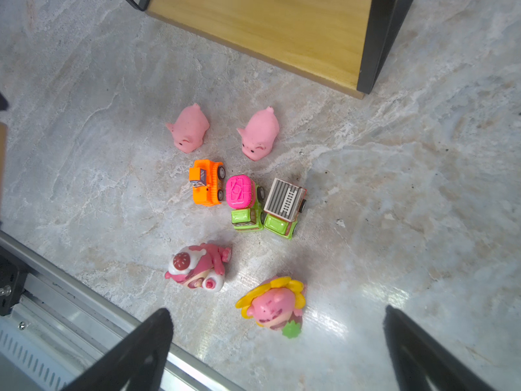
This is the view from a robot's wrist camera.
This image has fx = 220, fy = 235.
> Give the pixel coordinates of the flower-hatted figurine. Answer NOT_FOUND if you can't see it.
(273,308)
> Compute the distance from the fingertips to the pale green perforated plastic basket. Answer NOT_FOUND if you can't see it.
NOT_FOUND
